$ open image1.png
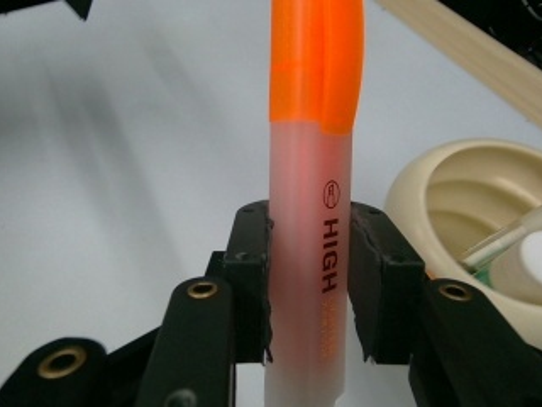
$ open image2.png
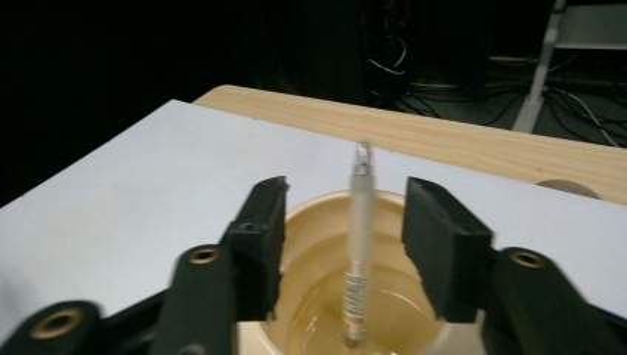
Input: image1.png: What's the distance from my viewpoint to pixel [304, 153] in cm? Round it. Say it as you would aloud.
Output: eight centimetres
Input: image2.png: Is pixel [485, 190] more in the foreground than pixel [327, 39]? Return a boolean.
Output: true
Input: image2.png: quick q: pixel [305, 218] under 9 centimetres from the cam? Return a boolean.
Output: false
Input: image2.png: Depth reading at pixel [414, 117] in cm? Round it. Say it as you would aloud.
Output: thirty-nine centimetres
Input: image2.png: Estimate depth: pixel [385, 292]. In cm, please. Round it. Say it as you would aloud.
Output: twenty-one centimetres
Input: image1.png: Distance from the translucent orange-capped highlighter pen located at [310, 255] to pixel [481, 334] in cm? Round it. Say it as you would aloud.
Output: four centimetres
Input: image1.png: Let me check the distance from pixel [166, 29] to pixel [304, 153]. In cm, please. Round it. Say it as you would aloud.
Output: thirty-eight centimetres
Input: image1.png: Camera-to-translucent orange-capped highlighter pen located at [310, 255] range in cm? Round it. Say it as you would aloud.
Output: eight centimetres
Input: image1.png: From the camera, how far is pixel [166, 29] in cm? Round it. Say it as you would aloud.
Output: forty centimetres
